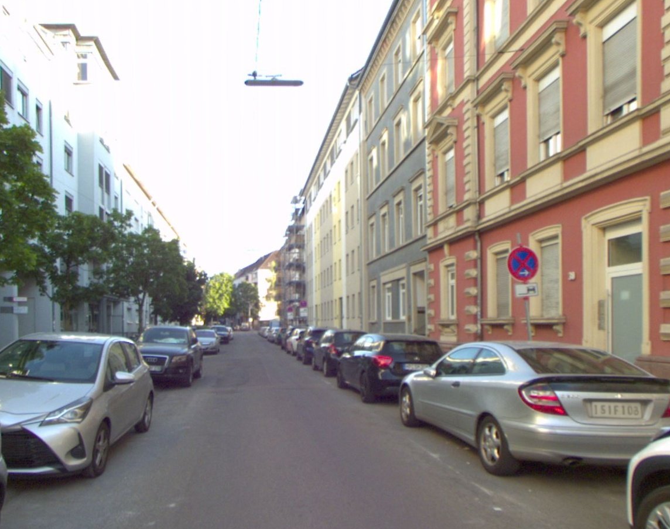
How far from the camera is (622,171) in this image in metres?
10.3

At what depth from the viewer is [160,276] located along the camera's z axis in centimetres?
3040

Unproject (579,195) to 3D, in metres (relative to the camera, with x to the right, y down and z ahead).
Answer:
(4.77, -1.29, 11.68)

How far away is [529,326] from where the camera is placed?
43.1ft

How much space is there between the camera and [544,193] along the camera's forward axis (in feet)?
42.7

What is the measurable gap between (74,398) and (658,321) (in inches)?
358

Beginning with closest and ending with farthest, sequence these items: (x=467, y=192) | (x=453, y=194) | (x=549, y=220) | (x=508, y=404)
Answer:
(x=508, y=404)
(x=549, y=220)
(x=467, y=192)
(x=453, y=194)

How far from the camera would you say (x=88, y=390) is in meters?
5.45

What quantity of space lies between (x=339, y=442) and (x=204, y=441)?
2.01 meters

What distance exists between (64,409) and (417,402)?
15.5 ft

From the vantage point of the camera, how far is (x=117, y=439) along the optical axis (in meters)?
5.90

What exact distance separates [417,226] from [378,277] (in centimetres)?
620

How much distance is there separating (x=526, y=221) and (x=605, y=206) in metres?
2.85

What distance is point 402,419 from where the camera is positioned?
8.42 metres

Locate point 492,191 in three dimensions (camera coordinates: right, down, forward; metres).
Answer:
(4.20, -1.91, 15.83)

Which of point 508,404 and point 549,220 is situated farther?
point 549,220

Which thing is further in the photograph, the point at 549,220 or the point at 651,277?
the point at 549,220

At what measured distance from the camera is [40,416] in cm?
477

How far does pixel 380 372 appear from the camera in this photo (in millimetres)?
10349

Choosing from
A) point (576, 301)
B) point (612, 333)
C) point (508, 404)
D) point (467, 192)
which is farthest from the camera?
point (467, 192)

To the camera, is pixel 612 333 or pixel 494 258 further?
pixel 494 258

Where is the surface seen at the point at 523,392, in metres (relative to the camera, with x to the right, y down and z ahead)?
(1.76, 1.25, 5.27)

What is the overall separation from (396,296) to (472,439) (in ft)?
61.9
